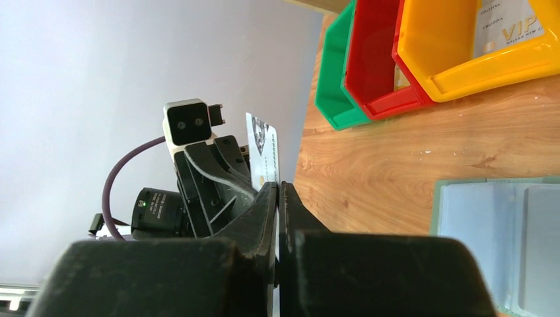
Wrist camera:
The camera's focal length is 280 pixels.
how much left or right till im lined up with the yellow bin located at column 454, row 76
(in centimetres) Count left as positive.
Answer: -16.1
how far is the yellow bin in front of gripper along the direction its pointing
(in centimetres)
Answer: 13.2
